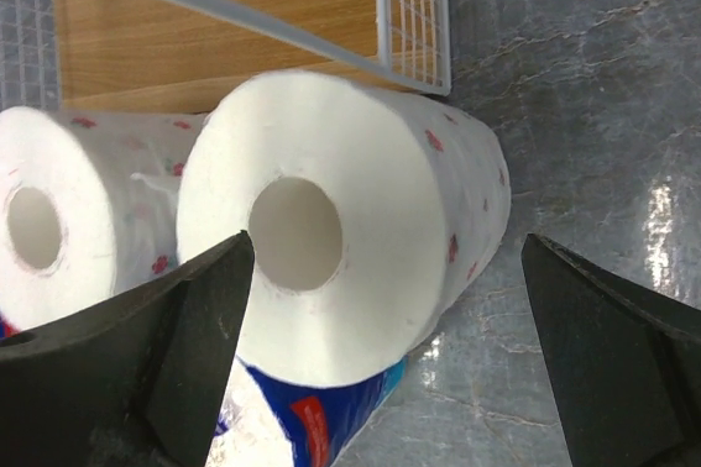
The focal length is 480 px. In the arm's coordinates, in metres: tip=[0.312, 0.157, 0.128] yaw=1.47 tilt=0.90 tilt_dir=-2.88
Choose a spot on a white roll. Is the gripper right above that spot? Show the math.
White roll: pixel (369, 194)
Spot straight below the gripper: (387, 247)
Error right in the picture ≈ -0.006 m
Error up in the picture ≈ 0.017 m
Picture right, in the arm's axes = (cos(yaw), sin(yaw)) = (cos(1.47), sin(1.47)) = (0.101, 0.995)
Picture up, in the arm's axes = (-sin(yaw), cos(yaw)) = (-0.995, 0.101)
Move = error right × picture right + error up × picture up = -0.006 × (0.101, 0.995) + 0.017 × (-0.995, 0.101) = (-0.018, -0.004) m
Goal = tip + move = (0.312, 0.157) + (-0.018, -0.004) = (0.294, 0.153) m
Length of the move = √((-0.018)² + (-0.004)²) = 0.018 m
Lined up (within 0.02 m)? 0.018 < 0.02, so yes
